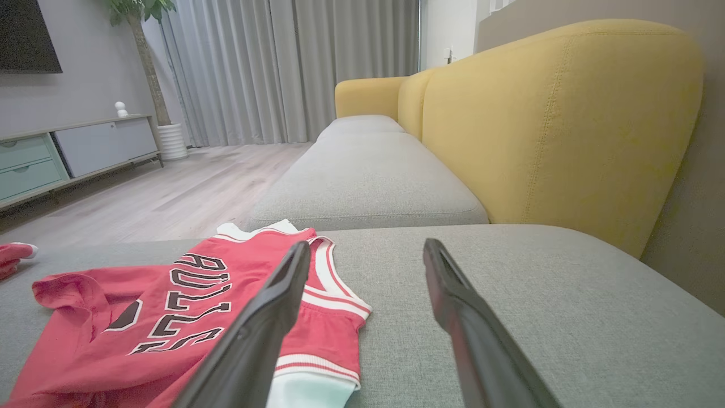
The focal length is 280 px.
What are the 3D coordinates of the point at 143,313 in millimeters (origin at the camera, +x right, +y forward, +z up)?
(-194, 242, -76)

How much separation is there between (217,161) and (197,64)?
4.972ft

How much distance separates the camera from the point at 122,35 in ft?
8.709

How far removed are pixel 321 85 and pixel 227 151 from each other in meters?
1.409

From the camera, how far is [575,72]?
1.462ft

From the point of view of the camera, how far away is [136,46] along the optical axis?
9.314 feet

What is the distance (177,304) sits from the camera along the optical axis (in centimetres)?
26.5

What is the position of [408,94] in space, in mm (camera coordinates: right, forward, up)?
(316, 1950, 927)

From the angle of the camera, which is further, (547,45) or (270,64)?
(270,64)

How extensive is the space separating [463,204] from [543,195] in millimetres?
151

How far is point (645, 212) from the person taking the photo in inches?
20.81

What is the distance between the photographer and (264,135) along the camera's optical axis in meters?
3.676

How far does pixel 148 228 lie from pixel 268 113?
8.536 ft

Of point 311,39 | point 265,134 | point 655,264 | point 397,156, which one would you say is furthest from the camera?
point 265,134

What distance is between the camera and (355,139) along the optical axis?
1318 mm

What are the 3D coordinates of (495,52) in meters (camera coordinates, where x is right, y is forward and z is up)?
(0.349, 0.724, 0.460)

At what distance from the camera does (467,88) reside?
81.7cm

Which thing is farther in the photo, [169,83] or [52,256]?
[169,83]

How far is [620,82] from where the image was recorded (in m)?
0.435

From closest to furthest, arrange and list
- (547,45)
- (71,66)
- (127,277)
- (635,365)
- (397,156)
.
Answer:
(635,365)
(127,277)
(547,45)
(397,156)
(71,66)

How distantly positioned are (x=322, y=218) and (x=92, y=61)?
325.8 centimetres

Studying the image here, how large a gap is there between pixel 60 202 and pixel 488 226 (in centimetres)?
283.6

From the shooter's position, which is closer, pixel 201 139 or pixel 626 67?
pixel 626 67
